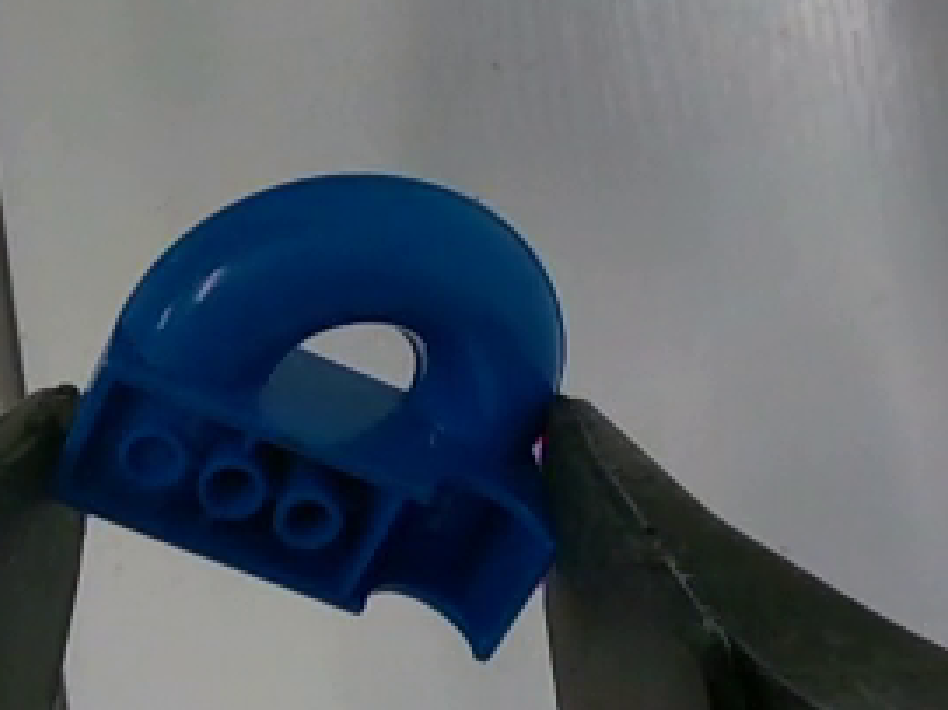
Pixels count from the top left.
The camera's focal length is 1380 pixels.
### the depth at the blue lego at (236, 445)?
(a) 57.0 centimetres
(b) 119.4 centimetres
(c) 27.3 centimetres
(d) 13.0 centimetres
d

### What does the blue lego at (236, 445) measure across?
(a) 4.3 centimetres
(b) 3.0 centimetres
a

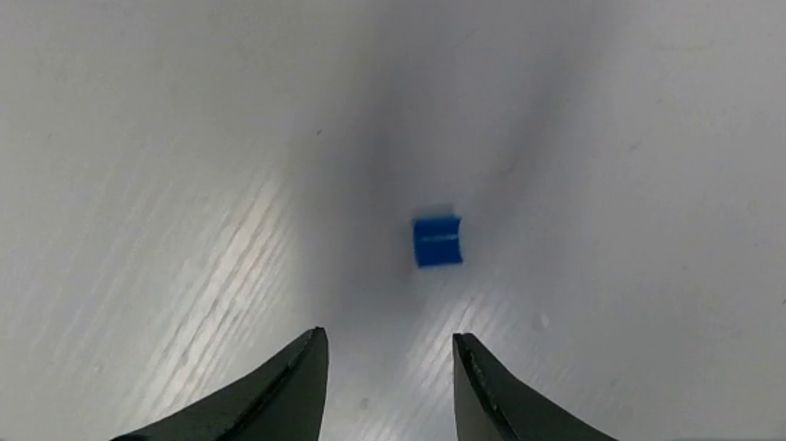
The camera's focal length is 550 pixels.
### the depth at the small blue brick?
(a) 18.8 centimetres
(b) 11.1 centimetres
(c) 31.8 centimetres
a

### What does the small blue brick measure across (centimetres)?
1.5 centimetres

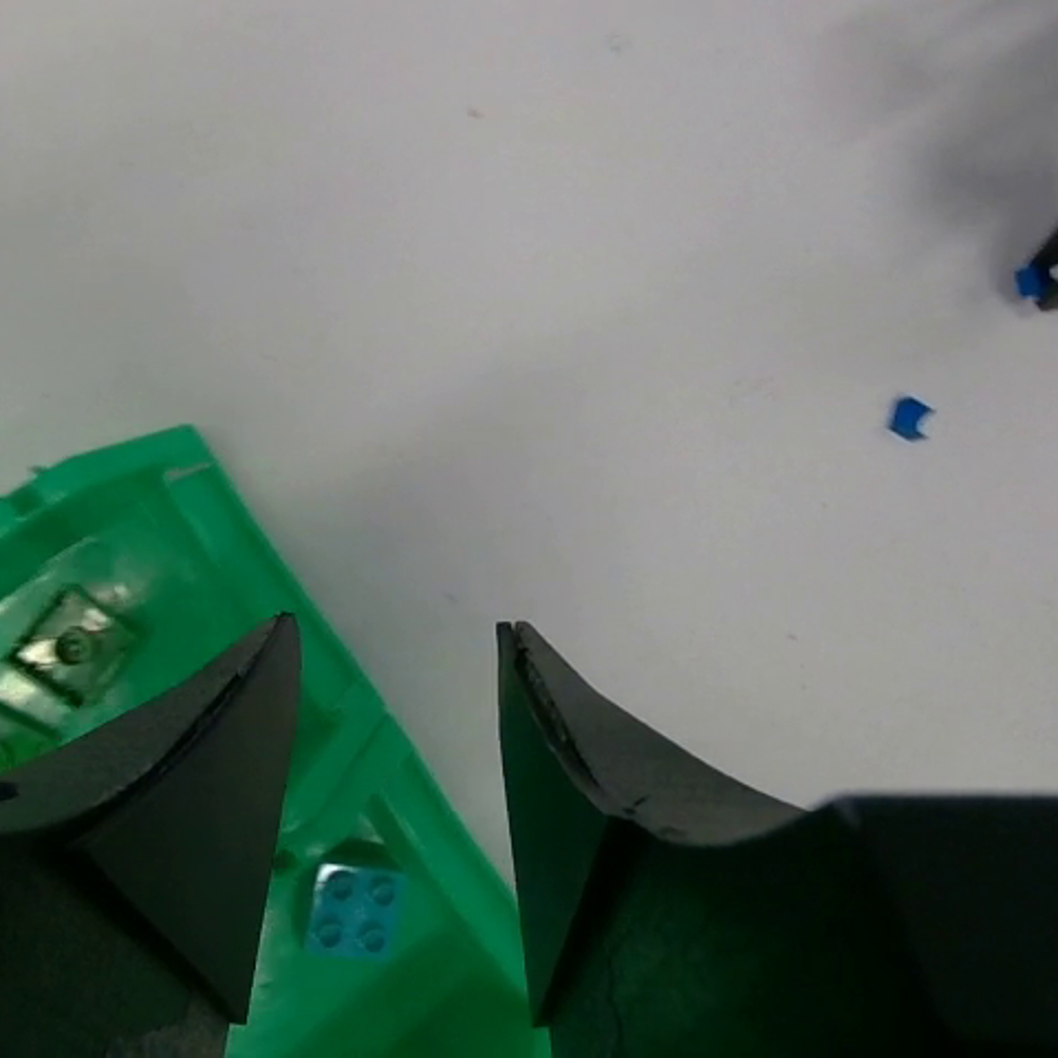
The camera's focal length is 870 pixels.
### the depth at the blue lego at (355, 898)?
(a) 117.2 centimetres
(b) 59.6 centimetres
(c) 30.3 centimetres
c

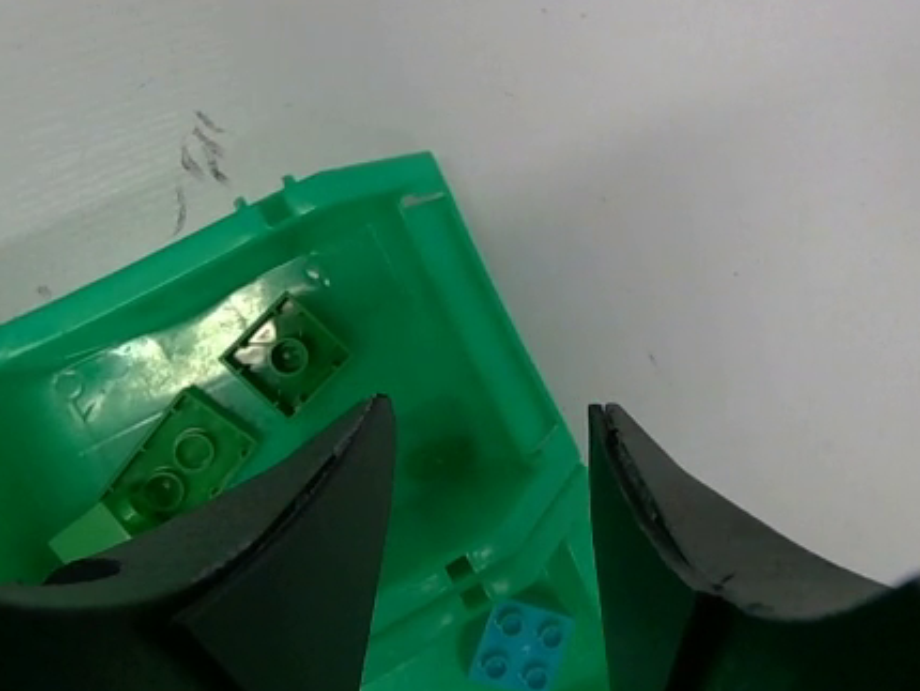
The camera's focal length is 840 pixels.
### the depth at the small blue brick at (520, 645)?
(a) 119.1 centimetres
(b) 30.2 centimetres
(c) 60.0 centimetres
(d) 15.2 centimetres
b

